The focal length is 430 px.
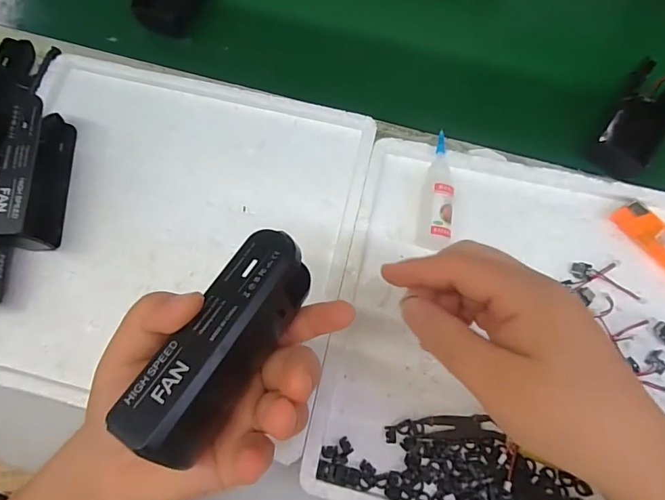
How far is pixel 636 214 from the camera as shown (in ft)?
1.040

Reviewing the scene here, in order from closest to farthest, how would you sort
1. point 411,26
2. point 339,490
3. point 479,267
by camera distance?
point 479,267 < point 339,490 < point 411,26

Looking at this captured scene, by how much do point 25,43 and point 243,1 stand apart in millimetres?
200

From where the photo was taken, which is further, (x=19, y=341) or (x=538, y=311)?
(x=19, y=341)

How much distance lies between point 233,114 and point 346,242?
0.144 meters

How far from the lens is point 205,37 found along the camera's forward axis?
15.90 inches

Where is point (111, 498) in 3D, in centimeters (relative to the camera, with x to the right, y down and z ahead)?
(-10.3, 11.4, 20.6)

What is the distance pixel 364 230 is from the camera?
0.319 meters

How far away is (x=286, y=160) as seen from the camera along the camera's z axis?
340 mm

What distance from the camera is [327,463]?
0.941ft

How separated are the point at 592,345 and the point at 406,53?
38.9cm

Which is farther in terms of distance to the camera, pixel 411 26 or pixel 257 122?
pixel 411 26

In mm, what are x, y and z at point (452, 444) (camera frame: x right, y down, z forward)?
(77, 124, 293)

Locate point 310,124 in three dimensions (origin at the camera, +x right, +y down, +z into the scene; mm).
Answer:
(-19, -103, 344)

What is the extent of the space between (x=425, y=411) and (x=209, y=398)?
0.540 ft

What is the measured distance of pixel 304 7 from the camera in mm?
438

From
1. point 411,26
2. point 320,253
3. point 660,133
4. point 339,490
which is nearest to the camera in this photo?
point 339,490

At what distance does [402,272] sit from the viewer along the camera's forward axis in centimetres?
22.5

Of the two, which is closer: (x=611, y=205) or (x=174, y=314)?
(x=174, y=314)

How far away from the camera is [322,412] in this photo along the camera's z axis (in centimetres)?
29.4

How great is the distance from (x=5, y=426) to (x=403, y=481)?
27.4 cm

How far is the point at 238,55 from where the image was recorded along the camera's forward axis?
16.66 inches

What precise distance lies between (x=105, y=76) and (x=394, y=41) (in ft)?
0.964
